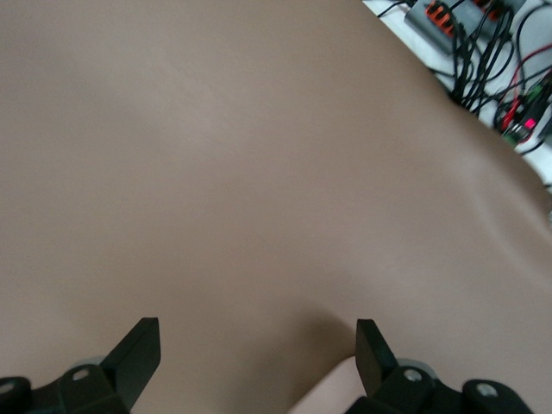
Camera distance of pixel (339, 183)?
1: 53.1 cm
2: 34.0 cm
1: 53.1 cm
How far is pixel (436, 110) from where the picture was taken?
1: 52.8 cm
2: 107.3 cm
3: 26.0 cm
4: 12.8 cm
1: 52.8 cm
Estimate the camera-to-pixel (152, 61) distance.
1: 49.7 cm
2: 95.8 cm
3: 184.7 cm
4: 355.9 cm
1: 49.7 cm
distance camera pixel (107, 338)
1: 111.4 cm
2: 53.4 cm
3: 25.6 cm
2: 53.4 cm
